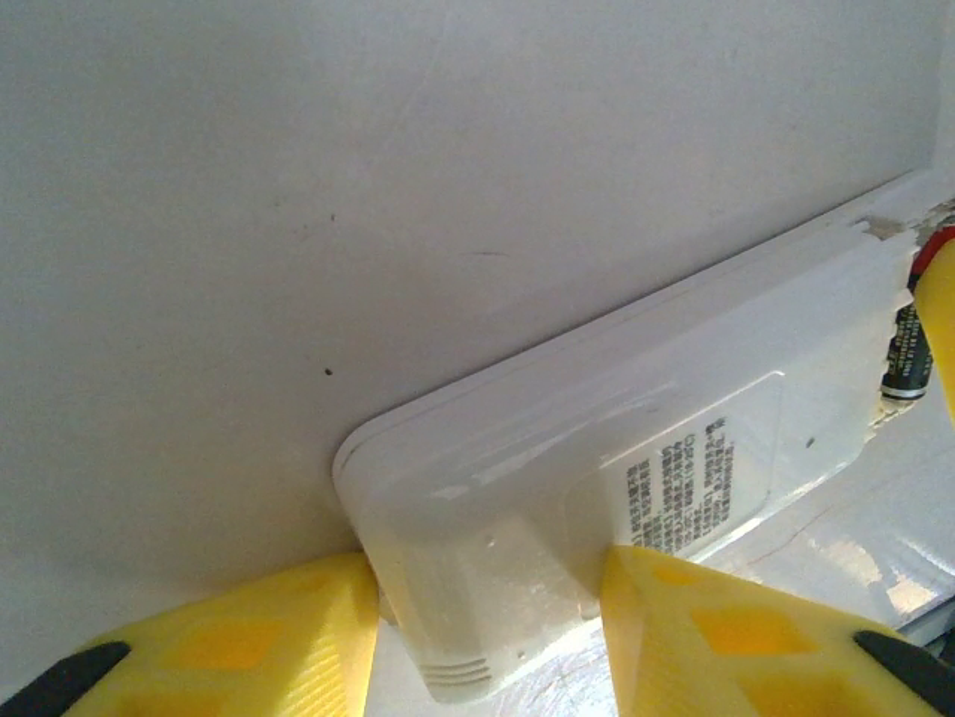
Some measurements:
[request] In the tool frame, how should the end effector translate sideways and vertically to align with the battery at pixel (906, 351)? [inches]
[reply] The alignment correction needed for the battery at pixel (906, 351) in the gripper frame is 3.3 inches to the right and 0.9 inches up.
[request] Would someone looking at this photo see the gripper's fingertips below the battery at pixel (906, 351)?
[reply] Yes.
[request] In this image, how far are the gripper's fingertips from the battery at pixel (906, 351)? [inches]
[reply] Close to 3.7 inches.
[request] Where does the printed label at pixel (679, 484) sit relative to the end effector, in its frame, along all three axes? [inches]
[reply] Travel 1.2 inches to the right, 0.6 inches up and 0.2 inches forward.
